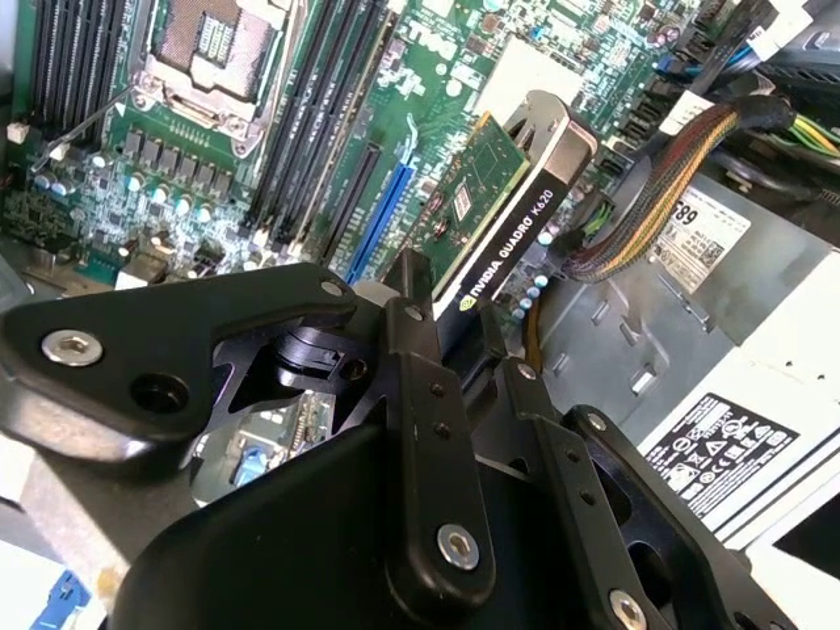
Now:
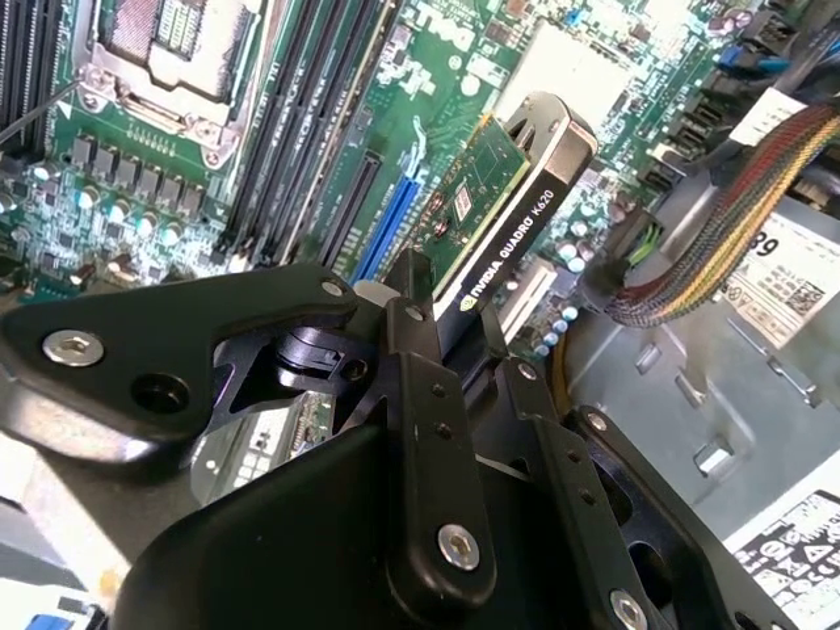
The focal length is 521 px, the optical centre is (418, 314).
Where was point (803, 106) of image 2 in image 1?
[711, 104]
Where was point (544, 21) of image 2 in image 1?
[512, 36]
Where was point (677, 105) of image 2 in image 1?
[625, 104]
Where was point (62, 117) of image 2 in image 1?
[117, 115]
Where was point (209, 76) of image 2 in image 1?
[239, 81]
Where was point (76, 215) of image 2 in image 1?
[124, 197]
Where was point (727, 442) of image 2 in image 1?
[653, 368]
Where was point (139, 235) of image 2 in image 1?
[177, 214]
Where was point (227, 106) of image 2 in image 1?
[254, 105]
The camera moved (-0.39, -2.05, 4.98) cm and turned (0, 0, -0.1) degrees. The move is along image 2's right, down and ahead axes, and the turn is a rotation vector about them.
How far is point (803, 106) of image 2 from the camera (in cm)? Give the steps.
Same point in image 1: (711, 104)
Lens distortion: small
With the camera's turn undone = (711, 104) rotated by (0, 0, 0.1) degrees = (711, 105)
Disparity in x = 711 - 803 = -92 px
Pixels from centre = 711 - 418 = 293 px
Depth = (focal length * move right - pixels from centre * move ahead) / disparity = (521 * (-0.39) - 293 * 4.98) / (-92) = (-203.19 - 1459.14) / (-92) = -1662.33 / (-92) = 18.1 cm
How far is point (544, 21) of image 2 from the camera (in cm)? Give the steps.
Same point in image 1: (512, 36)
Lens distortion: small
With the camera's turn undone = (512, 36) rotated by (0, 0, 0.1) degrees = (512, 36)
Disparity in x = 512 - 544 = -32 px
Pixels from centre = 512 - 418 = 94 px
Depth = (focal length * move right - pixels from centre * move ahead) / disparity = (521 * (-0.39) - 94 * 4.98) / (-32) = (-203.19 - 468.12) / (-32) = -671.31 / (-32) = 21.0 cm
